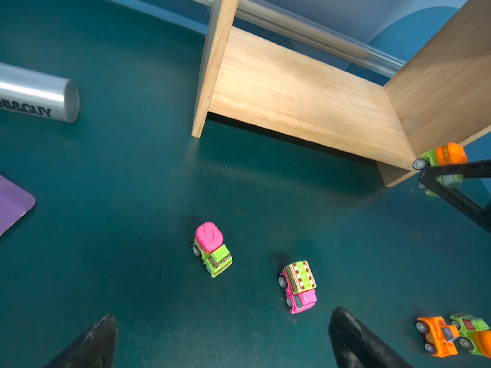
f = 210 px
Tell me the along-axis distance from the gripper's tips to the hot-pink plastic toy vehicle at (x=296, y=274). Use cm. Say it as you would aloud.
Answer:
Eleven centimetres
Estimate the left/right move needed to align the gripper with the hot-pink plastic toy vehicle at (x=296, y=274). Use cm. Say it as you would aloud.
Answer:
Right by nine centimetres
